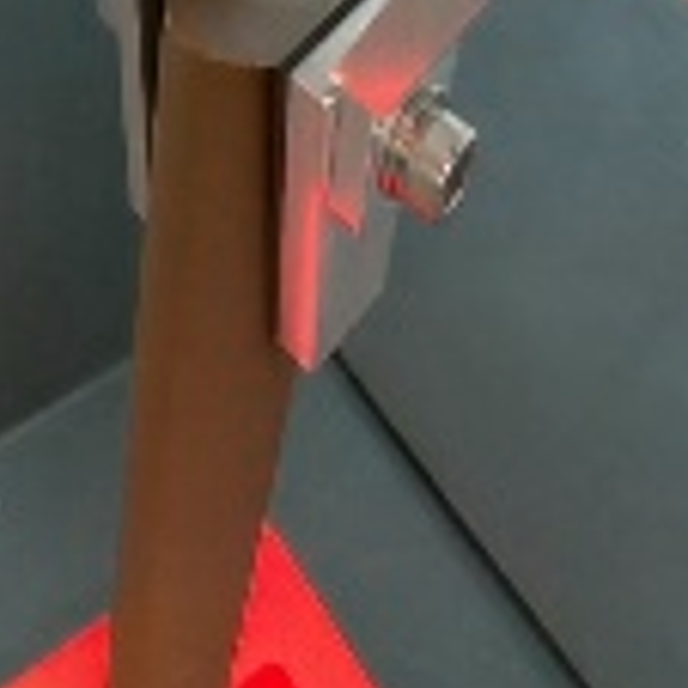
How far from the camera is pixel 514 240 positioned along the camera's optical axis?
1.318 feet

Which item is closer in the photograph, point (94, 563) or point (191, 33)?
point (191, 33)

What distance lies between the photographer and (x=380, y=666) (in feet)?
1.19

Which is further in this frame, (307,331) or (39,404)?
(39,404)

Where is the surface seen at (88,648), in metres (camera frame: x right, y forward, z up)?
(-0.080, 0.287, -0.072)

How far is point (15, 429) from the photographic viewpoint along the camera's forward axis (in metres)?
0.38

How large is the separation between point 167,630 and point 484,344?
9.61 inches

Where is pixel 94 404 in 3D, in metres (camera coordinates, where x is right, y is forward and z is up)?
(-0.107, 0.399, -0.020)

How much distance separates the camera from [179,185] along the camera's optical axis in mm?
127

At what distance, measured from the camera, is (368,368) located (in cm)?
42.5

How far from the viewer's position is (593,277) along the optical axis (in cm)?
38.5

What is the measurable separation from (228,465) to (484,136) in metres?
0.28

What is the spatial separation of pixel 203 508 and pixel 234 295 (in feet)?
0.12

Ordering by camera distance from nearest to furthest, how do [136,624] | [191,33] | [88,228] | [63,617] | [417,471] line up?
[191,33] < [136,624] < [63,617] < [88,228] < [417,471]

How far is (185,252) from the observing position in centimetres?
13.2

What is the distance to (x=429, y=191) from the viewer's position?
0.389 ft

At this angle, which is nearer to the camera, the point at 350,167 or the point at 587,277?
the point at 350,167

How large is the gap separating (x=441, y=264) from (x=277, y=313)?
0.923 feet

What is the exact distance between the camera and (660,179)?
378 millimetres

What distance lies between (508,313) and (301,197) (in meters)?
0.28

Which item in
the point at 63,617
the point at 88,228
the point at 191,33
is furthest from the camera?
the point at 88,228

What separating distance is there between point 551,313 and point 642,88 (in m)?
0.07

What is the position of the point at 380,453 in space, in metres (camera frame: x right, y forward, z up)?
(0.015, 0.416, -0.036)
